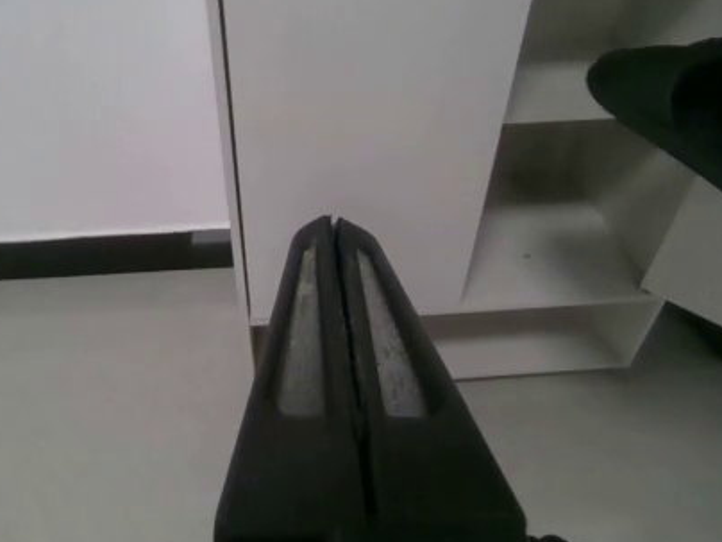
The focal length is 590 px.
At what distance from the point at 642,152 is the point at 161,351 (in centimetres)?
70.9

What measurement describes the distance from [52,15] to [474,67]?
0.530m

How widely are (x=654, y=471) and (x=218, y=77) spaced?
2.372 feet

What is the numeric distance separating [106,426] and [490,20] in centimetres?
66.0

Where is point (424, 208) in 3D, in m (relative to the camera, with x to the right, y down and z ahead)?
(0.063, -0.067, 0.630)

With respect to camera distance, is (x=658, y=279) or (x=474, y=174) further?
(x=658, y=279)

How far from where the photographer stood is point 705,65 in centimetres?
40.4

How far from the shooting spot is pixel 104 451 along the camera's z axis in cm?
71.6

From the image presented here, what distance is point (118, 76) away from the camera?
0.743 meters

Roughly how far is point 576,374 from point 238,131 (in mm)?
626

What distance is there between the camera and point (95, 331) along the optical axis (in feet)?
2.754

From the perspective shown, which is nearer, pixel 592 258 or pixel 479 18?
pixel 479 18

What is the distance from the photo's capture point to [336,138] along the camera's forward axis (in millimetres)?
554

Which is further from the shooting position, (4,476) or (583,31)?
(583,31)

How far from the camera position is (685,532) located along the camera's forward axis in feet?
2.432

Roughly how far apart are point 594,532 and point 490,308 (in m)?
0.289

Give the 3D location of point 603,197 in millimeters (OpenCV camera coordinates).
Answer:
(347, -107, 895)

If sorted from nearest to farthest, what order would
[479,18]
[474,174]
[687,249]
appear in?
1. [479,18]
2. [474,174]
3. [687,249]

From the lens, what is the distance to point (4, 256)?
2.830 feet

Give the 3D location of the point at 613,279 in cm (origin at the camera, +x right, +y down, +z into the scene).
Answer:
(33.0, 1.2, 81.6)

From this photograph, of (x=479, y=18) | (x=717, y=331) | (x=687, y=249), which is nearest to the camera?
(x=479, y=18)

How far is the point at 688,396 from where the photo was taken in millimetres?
888

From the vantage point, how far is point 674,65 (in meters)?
0.414
